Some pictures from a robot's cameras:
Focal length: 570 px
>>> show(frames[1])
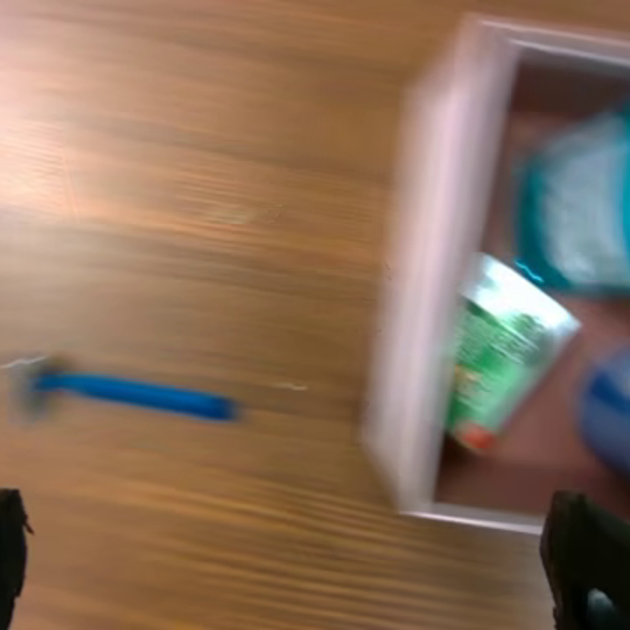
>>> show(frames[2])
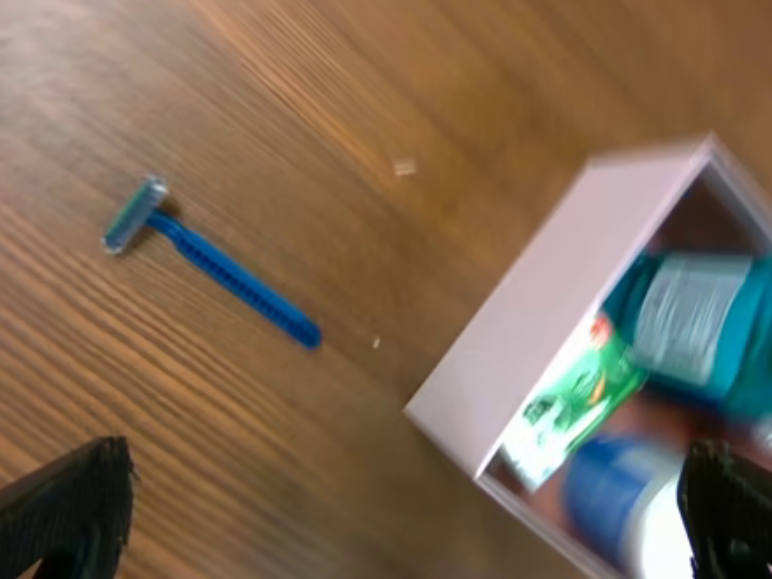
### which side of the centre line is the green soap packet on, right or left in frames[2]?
Right

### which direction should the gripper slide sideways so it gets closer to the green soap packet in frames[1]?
Right

